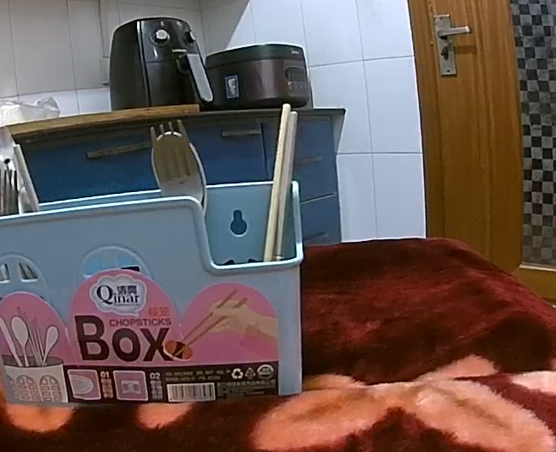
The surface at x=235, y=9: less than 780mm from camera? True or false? False
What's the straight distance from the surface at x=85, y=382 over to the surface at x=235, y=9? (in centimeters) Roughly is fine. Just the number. 175
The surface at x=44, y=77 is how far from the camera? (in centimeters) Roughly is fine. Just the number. 135
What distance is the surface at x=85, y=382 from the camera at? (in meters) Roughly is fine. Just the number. 0.27
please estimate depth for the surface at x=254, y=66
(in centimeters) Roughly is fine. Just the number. 150
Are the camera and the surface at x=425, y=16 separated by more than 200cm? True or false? False
